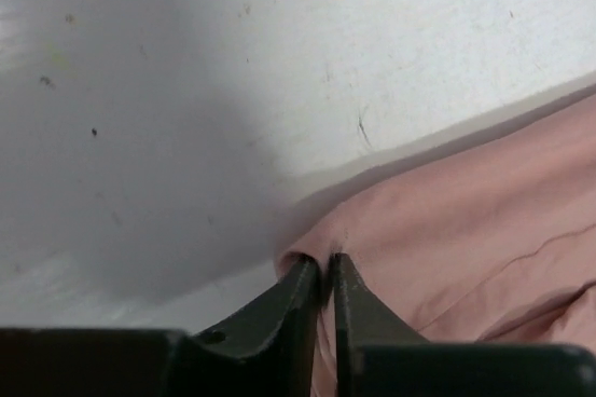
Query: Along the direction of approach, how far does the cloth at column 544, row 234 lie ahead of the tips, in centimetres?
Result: Approximately 5.9 centimetres.
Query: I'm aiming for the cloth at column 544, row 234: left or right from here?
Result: Right.
